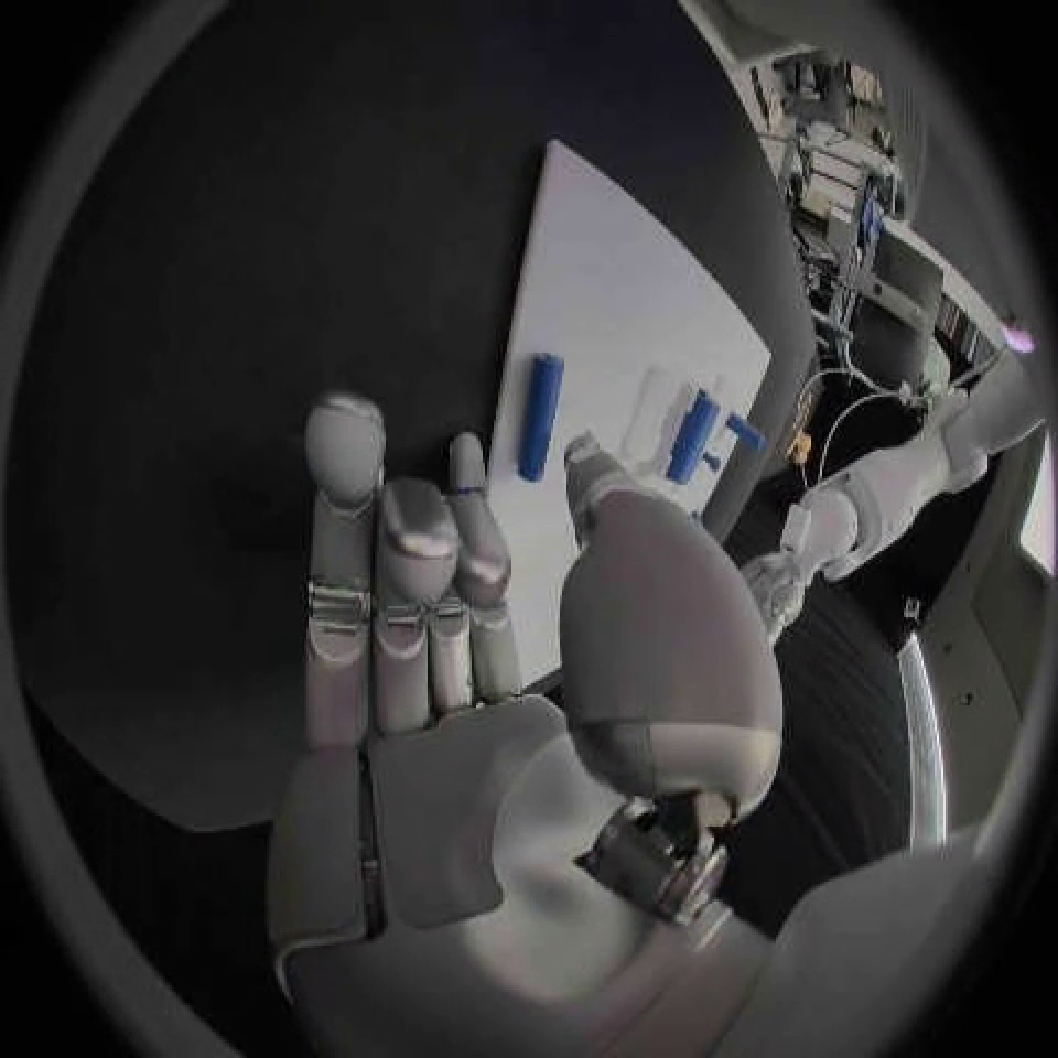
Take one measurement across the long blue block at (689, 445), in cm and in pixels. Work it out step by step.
Physical size ≈ 6.0 cm
Edges: (674, 482), (709, 396)
Apparent size = √((709 - 674)² + (482 - 396)²) = 93 px
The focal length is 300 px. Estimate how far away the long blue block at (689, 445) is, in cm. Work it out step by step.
Distance from the camera = focal length × physical size / apparent size = 300 × 6.0 / 93 = 19.4 cm
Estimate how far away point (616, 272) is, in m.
0.125
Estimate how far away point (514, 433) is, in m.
0.146
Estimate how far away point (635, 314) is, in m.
0.145
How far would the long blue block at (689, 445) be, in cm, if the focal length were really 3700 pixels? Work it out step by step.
Distance from the camera = focal length × physical size / apparent size = 3700 × 6.0 / 93 = 238.7 cm
